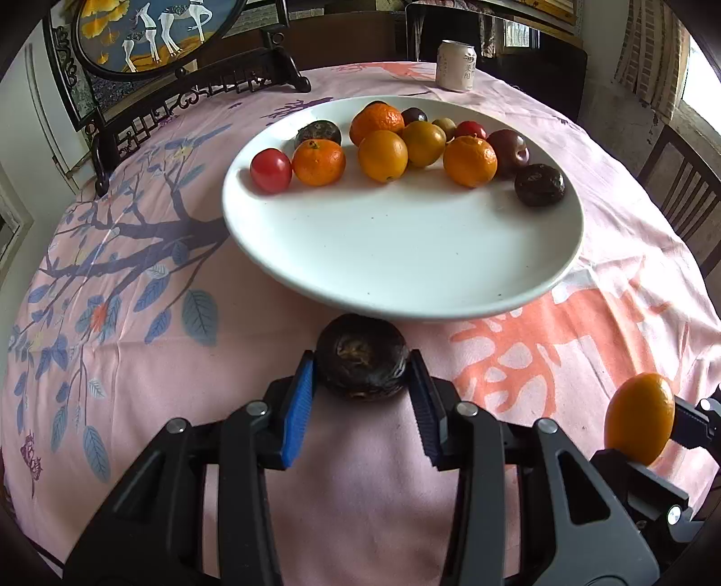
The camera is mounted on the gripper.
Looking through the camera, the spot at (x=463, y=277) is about 5.6 inches away.
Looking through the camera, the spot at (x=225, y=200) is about 5.7 inches away.
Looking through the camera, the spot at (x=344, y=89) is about 14.0 inches away.
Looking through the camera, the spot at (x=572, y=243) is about 4.8 inches away.
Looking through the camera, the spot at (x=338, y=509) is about 3.5 inches away.
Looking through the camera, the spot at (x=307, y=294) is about 4.3 inches away.
